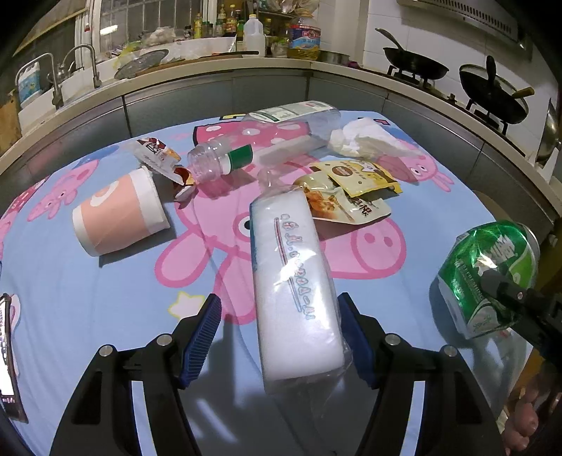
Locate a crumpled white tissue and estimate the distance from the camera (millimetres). <365, 139>, 245 mm
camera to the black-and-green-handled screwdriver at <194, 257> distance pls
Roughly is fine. black-and-green-handled screwdriver not visible
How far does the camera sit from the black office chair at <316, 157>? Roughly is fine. not found
